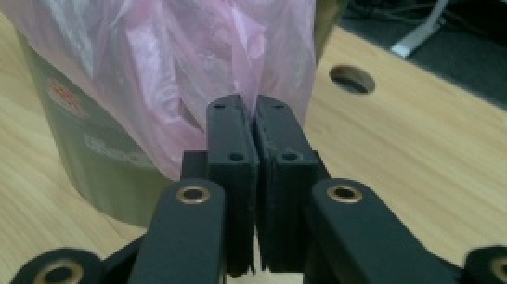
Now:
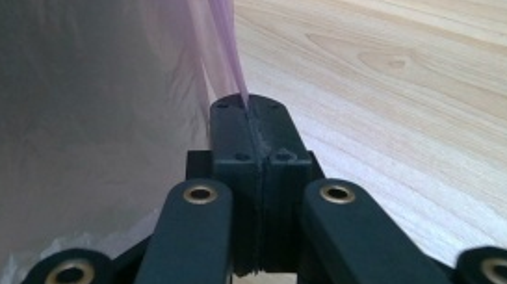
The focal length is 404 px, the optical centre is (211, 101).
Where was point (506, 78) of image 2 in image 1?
[378, 156]
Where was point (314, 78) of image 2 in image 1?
hidden
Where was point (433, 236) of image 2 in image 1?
hidden
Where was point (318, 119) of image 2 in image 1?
hidden
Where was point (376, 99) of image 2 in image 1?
hidden
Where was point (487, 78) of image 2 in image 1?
[368, 153]
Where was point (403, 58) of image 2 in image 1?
[321, 128]
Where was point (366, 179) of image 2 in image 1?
hidden
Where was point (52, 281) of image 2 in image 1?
on the gripper
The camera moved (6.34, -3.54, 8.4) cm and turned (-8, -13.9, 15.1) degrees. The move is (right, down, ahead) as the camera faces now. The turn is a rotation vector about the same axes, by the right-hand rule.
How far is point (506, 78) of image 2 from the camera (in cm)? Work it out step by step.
In image 1: (378, 156)
Lens distortion: small
With the camera's turn undone = (378, 156) rotated by (8, 13.9, -15.1) degrees = (509, 37)
Shift in y = 37 - 78 = -41 px
Pixels from centre = 37 - 101 = -64 px
Depth = (focal length * move down - pixels from centre * move ahead) / shift = (404 * (-3.54) - (-64) * 8.4) / (-41) = (-1430.16 - (-537.6)) / (-41) = -892.56 / (-41) = 21.8 cm
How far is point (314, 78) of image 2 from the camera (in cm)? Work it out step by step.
In image 1: hidden, so can't triangulate
Depth: about 25.1 cm
